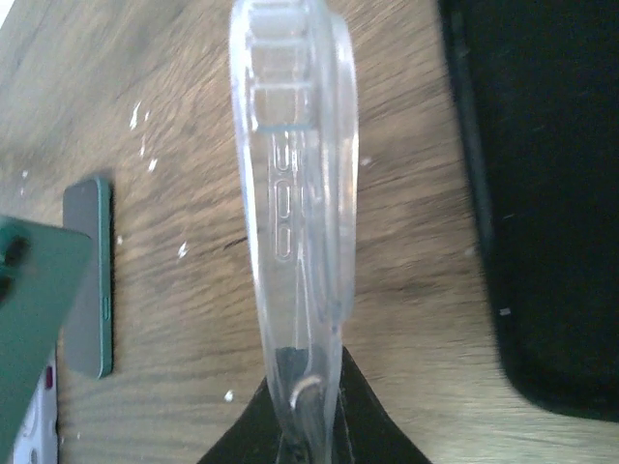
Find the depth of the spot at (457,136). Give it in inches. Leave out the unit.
5.0
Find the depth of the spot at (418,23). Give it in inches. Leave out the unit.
5.5
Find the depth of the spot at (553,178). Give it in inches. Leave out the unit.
4.1
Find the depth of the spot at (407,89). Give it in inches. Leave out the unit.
5.5
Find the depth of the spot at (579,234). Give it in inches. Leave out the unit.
4.0
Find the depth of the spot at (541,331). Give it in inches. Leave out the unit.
4.1
